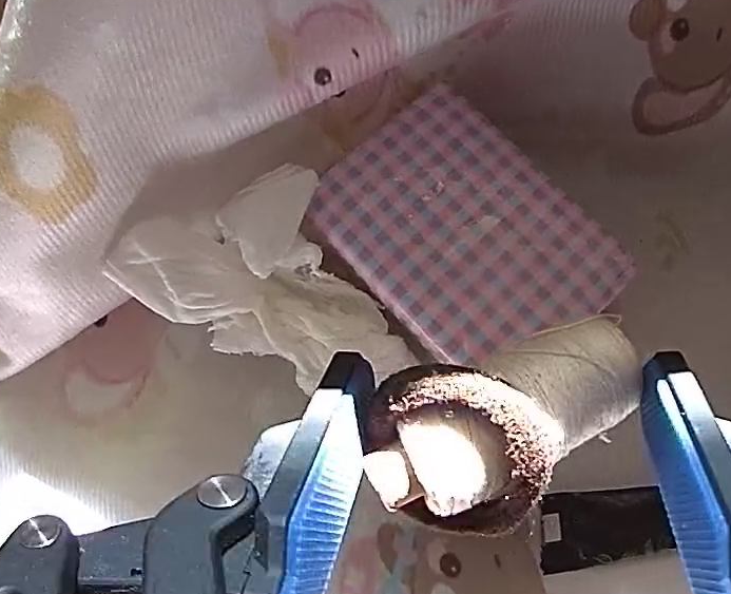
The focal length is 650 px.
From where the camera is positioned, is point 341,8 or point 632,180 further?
point 632,180

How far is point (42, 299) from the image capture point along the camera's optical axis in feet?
0.500

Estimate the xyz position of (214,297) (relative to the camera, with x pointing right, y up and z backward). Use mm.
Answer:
(-37, -1, -157)

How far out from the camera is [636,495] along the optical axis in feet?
0.510

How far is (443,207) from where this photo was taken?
15.6 centimetres

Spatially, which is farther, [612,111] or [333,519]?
[612,111]

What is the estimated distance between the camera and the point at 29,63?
0.367 ft

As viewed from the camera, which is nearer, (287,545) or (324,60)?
(287,545)

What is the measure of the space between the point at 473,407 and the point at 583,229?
70 mm

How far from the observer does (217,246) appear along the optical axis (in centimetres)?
15.9

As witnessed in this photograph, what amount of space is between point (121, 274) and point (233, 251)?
30 mm

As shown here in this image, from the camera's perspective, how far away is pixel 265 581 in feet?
0.241

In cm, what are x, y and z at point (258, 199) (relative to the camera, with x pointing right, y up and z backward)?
(-2.7, 2.3, -15.7)

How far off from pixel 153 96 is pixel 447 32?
0.220 feet

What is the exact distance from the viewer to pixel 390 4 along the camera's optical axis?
0.127 metres

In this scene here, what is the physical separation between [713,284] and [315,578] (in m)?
0.154

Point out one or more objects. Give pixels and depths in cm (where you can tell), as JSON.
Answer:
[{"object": "brown hair tie", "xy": [507, 402]}, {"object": "pink gingham box", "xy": [464, 223], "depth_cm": 15.4}]

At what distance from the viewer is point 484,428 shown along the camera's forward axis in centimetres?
10.5
